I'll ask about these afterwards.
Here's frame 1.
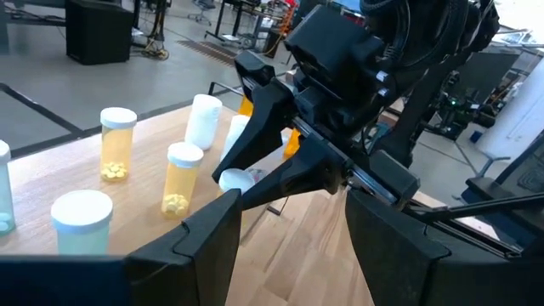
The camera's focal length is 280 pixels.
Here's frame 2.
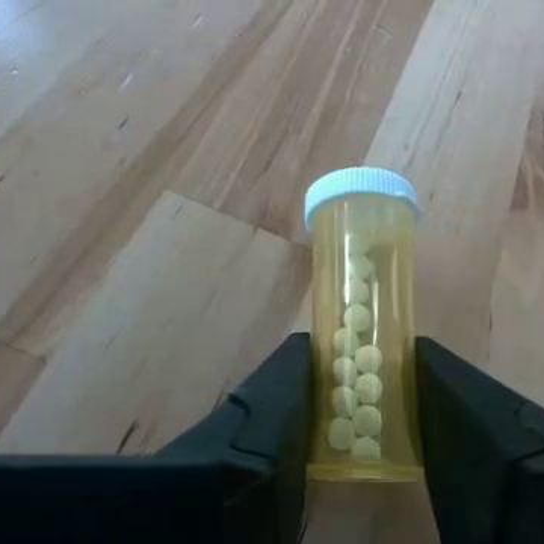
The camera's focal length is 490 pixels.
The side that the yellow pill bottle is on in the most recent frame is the right.
